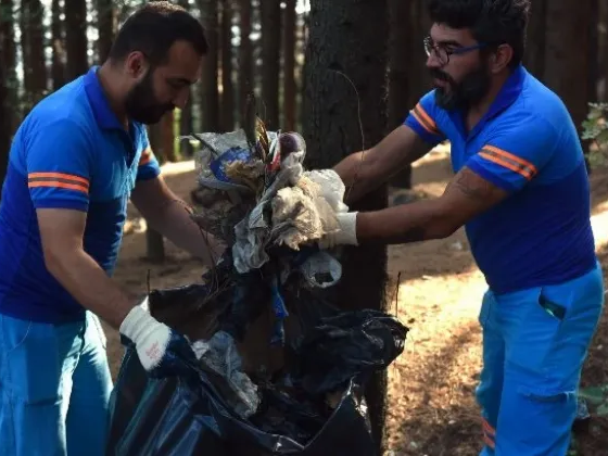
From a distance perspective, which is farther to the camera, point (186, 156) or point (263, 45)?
point (186, 156)

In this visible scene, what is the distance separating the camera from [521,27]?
3.03m

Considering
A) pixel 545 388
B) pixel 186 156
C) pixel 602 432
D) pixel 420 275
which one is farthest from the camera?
pixel 186 156

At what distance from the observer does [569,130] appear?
10.1 feet

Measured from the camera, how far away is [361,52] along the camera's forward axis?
339 centimetres

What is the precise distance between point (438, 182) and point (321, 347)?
10.1 metres

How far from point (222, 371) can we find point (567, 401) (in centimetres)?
133

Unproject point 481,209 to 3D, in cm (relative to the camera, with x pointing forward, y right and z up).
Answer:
(292, 59, 6)

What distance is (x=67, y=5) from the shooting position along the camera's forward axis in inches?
377

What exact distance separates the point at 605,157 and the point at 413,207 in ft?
16.6

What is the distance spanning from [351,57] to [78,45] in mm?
6798

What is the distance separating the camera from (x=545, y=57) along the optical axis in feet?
33.7

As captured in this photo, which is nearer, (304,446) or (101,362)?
(304,446)

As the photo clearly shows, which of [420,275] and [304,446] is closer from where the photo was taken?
[304,446]

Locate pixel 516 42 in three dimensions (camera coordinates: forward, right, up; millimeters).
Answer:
(3035, 736, 643)

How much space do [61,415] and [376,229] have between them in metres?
1.36

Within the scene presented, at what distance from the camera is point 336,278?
8.82ft

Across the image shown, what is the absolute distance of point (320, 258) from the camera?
275cm

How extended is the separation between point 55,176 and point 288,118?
1596cm

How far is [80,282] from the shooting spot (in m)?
2.63

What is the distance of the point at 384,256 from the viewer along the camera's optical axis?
3.62 meters

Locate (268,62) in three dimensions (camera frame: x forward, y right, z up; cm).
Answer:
(1224, -50, 235)

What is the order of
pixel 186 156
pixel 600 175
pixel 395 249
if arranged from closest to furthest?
pixel 395 249
pixel 600 175
pixel 186 156
